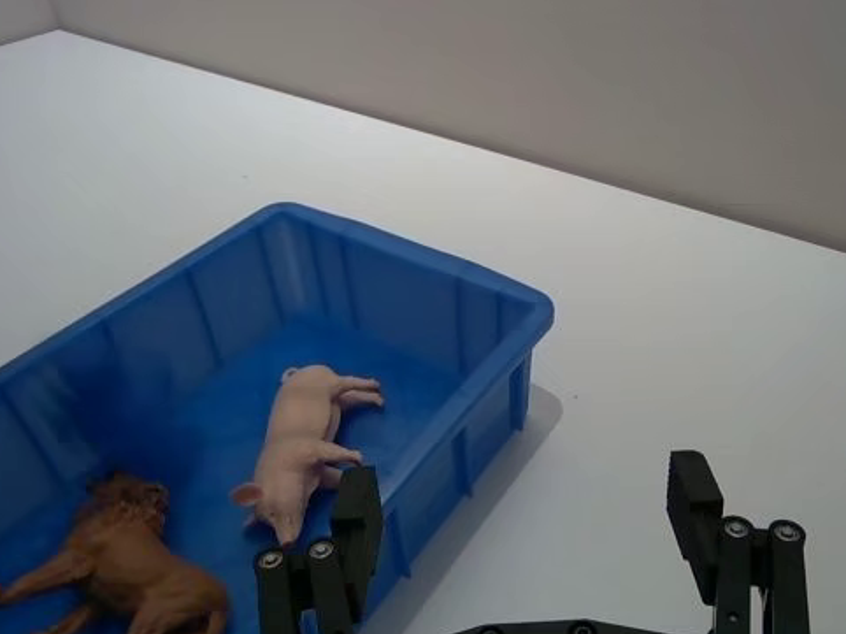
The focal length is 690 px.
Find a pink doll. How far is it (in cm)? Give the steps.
Location: (306, 434)
Opposite edges: (276, 534), (340, 374)
Size in the image = sqrt((340 - 276)^2 + (534 - 374)^2) = 172 px
Physical size: about 8.2 cm
Distance from the camera = focal length * physical size / size in the image = 690 * 8.2 / 172 = 32.9 cm
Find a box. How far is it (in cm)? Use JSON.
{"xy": [492, 311], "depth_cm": 33.4}
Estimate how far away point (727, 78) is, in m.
0.461
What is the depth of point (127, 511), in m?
0.276
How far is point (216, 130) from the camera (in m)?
0.612
